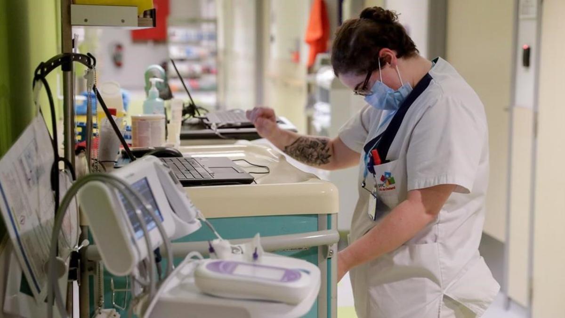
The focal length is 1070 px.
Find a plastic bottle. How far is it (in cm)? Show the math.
Location: (109, 141)
Edge pixels: (107, 171), (112, 108)
Size in pixels = √((112 − 107)² + (171 − 108)²) = 63 px
Actual size ≈ 15.8 cm
Depth = focal length × actual size ÷ size in pixels = 1070 × 15.8 ÷ 63 = 268.3 cm
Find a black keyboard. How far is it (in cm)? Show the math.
Location: (187, 168)
Edge pixels: (160, 158), (213, 177)
Size in pixels = √((213 − 160)² + (177 − 158)²) = 56 px
Actual size ≈ 13.5 cm
Depth = focal length × actual size ÷ size in pixels = 1070 × 13.5 ÷ 56 = 257.9 cm
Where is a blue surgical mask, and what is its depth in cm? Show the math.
Location: (387, 93)
Edge pixels: (365, 101), (411, 86)
Size in pixels = √((411 − 365)² + (101 − 86)²) = 48 px
Actual size ≈ 12.1 cm
Depth = focal length × actual size ÷ size in pixels = 1070 × 12.1 ÷ 48 = 269.7 cm
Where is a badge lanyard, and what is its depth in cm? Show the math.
Location: (371, 158)
Edge pixels: (365, 189), (390, 112)
Size in pixels = √((390 − 365)² + (189 − 112)²) = 81 px
Actual size ≈ 20.5 cm
Depth = focal length × actual size ÷ size in pixels = 1070 × 20.5 ÷ 81 = 270.8 cm
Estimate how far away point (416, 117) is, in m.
2.590
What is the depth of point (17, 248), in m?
2.025
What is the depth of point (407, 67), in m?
2.692
